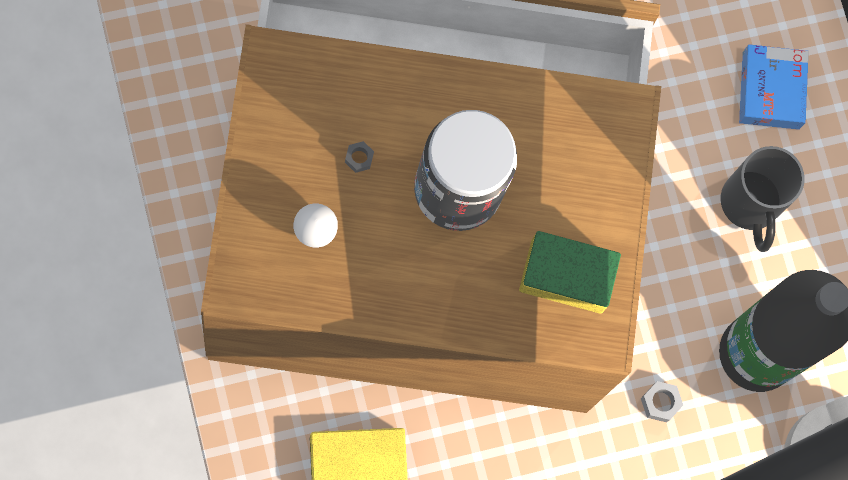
<question>Determine the additional camera distance of the box located at [774, 87] over the ball located at [315, 225]. (in meters)</question>
<answer>~0.35 metres</answer>
<question>Kindly provide the distance between the ball located at [315, 225] and the spot at pixel [481, 177]. (in meters)</question>
<answer>~0.18 metres</answer>
<question>Do you think the nut located at [362, 148] or the spot at pixel [13, 165] is closer to the camera?</question>
<answer>The nut located at [362, 148]</answer>
<question>In this picture, how far from the camera is the mug located at [762, 192]? (in meters)</question>
<answer>~2.35 metres</answer>
<question>What distance is there between the mug located at [762, 192] and the nut located at [362, 148]? (in meters)</question>
<answer>~0.53 metres</answer>
